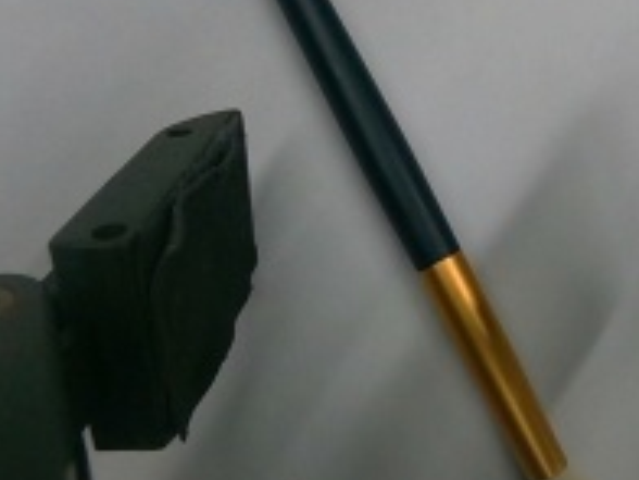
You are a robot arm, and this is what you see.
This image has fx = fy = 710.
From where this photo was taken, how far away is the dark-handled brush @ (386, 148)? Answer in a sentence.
From the lens, the dark-handled brush @ (386, 148) is about 10.8 cm away.
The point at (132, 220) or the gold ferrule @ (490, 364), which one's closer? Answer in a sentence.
For the gold ferrule @ (490, 364) versus the point at (132, 220), closer to the camera is the point at (132, 220).
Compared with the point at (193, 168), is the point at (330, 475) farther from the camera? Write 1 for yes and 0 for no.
1
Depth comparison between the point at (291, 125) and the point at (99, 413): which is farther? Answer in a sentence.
Comparing how far the point at (291, 125) and the point at (99, 413) are from the camera, the farther is the point at (291, 125).
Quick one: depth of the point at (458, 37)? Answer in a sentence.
Seen from the camera, the point at (458, 37) lies at a depth of 11.6 cm.
